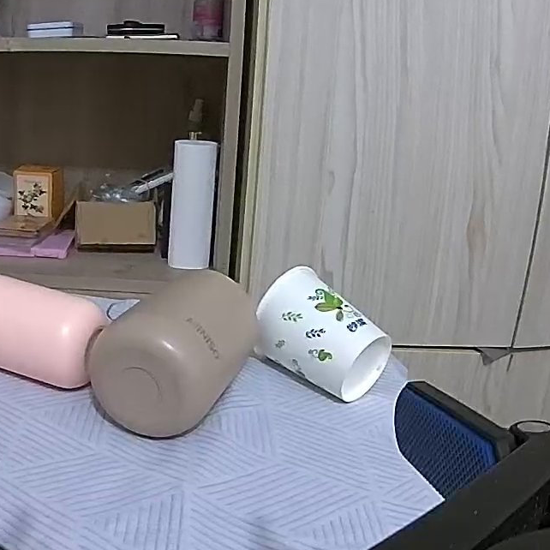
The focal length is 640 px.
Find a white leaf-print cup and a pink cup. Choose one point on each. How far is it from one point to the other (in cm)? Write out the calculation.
White leaf-print cup: pixel (320, 330), depth ≈ 41.0 cm
Pink cup: pixel (20, 330), depth ≈ 40.0 cm
Gap in the image plane ≈ 19.5 cm
Depth gap = 41.0 − 40.0 = 1.0 cm
Distance = √(gap in the image plane² + depth gap²) = √(19.5² + 1.0²) = 19.5 cm
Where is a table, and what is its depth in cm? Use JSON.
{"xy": [196, 501], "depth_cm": 30.7}
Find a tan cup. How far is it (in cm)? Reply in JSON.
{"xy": [170, 355], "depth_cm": 33.7}
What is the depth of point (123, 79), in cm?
105.1
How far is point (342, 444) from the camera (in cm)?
36.4
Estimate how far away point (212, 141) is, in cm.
95.9
